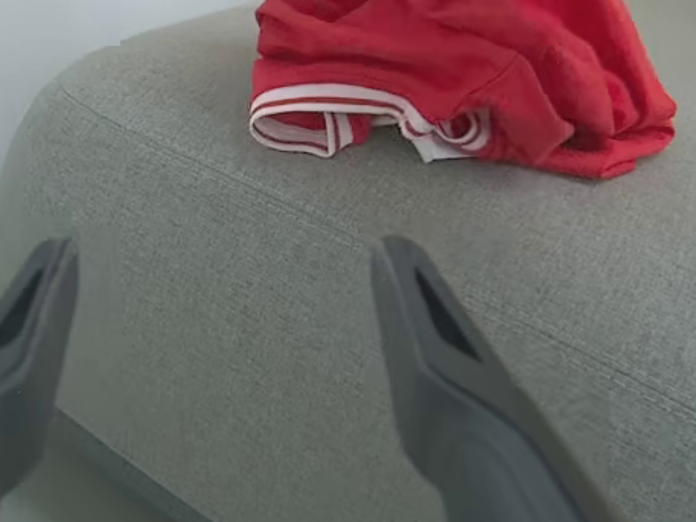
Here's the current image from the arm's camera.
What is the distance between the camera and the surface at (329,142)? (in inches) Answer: 16.0 in
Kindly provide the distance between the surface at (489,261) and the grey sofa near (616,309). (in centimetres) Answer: 6.0 cm
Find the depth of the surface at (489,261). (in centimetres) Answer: 37.8 cm
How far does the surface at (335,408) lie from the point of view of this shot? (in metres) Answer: 0.391 m
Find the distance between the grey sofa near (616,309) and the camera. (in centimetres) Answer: 36.9 cm
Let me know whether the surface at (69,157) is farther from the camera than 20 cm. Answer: yes
